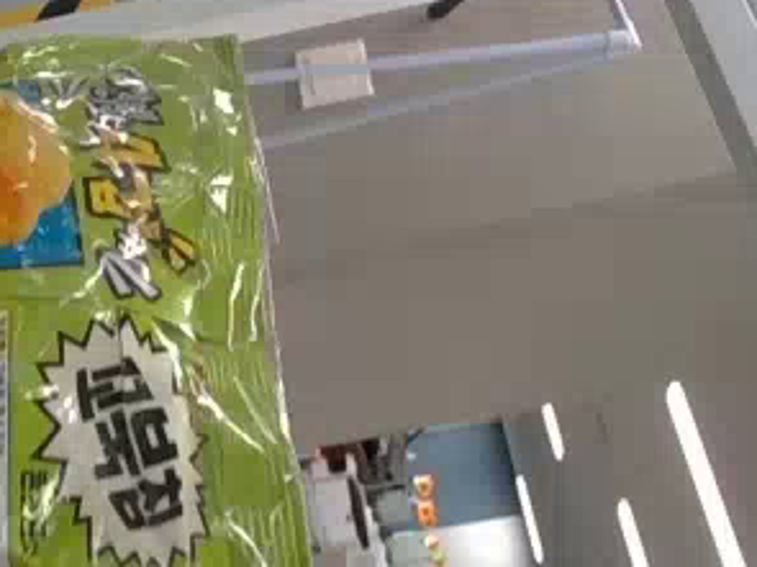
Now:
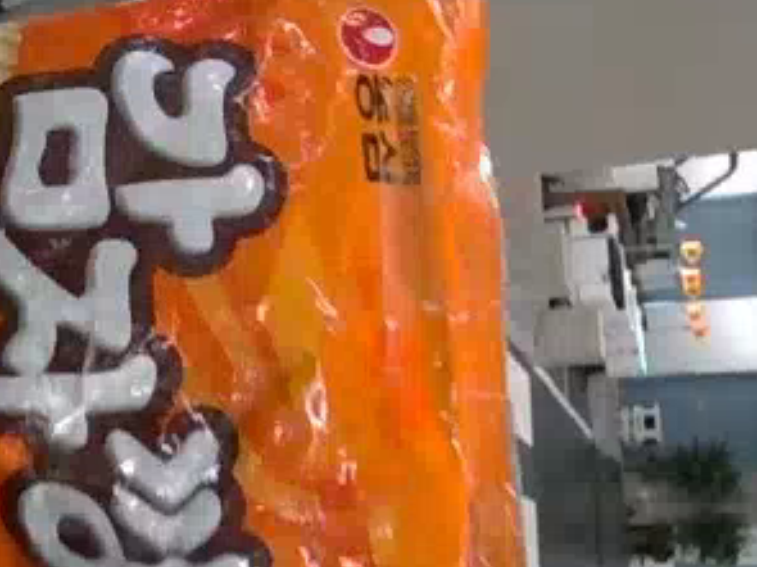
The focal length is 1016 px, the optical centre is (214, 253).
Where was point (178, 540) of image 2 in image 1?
out of view
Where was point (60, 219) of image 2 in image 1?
out of view
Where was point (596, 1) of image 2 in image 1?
[323, 298]
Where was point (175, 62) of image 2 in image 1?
out of view
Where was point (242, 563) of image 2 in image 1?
out of view
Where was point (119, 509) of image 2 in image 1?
out of view
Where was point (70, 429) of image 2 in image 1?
out of view
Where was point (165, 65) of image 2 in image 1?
out of view
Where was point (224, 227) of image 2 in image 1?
out of view
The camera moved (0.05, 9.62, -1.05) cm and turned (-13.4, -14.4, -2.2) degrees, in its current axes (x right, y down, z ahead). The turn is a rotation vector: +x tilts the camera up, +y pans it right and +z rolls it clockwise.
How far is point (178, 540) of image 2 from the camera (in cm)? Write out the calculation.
Match in image 1: out of view, so can't triangulate
Estimated depth ≈ 20.9 cm
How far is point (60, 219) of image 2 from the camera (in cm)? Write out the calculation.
Match in image 1: out of view, so can't triangulate
Estimated depth ≈ 21.0 cm
